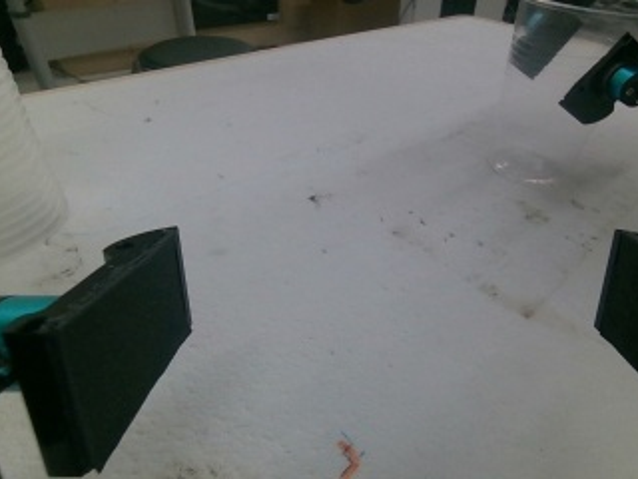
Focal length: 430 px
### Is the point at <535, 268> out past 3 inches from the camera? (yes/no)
Yes

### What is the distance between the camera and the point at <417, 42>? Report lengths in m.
0.500 metres

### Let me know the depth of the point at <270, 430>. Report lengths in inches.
5.2 inches

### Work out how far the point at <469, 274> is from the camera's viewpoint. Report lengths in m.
0.185 metres

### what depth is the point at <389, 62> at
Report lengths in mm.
429 millimetres

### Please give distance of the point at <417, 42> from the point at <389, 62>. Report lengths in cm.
9.9 centimetres

